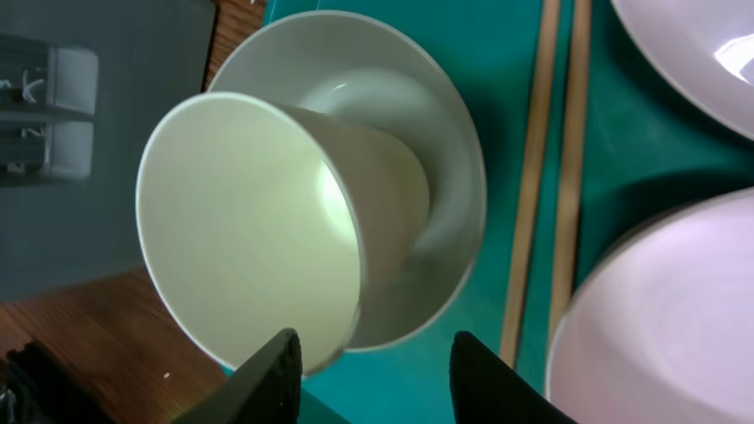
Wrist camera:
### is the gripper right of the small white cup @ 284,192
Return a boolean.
true

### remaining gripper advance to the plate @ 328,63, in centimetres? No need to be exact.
9 centimetres

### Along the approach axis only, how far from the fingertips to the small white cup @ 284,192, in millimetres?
63 millimetres

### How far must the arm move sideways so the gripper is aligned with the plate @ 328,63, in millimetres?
left 19 millimetres

